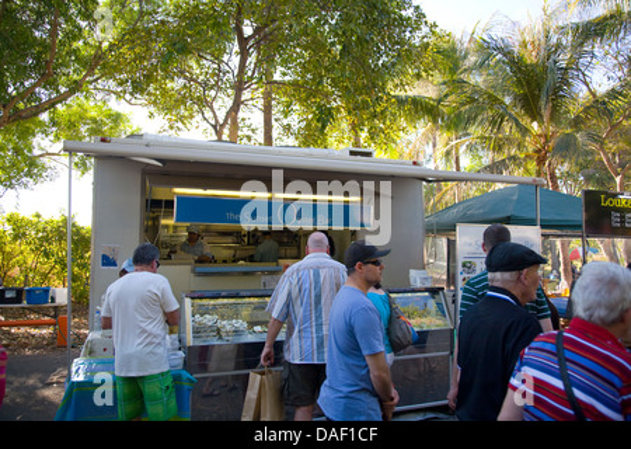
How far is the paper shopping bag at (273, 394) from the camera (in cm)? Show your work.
Endpoints: (271, 369), (271, 420)
Real span ≈ 39.3 cm
Span in the image = 420 − 369 = 51 px
Focal length ≈ 500 px
Depth = focal length × real span ÷ span in the image = 500 × 39.3 ÷ 51 = 385.3 cm
